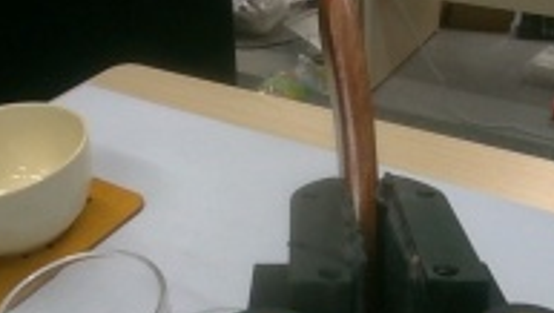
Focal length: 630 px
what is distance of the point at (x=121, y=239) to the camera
Approx. 17.0 in.
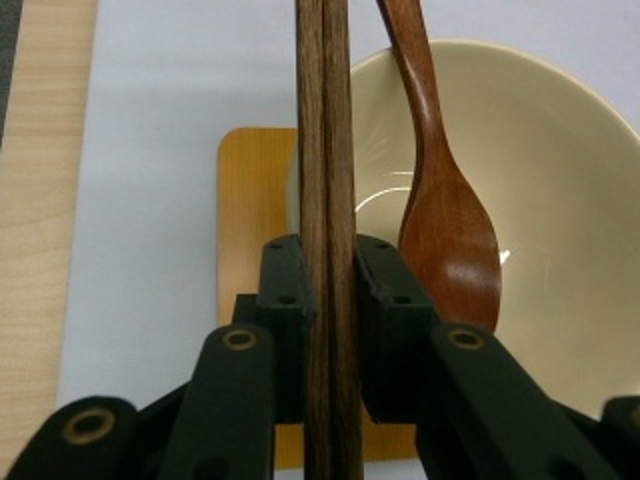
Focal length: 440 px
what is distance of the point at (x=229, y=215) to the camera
Approx. 7.1 in.
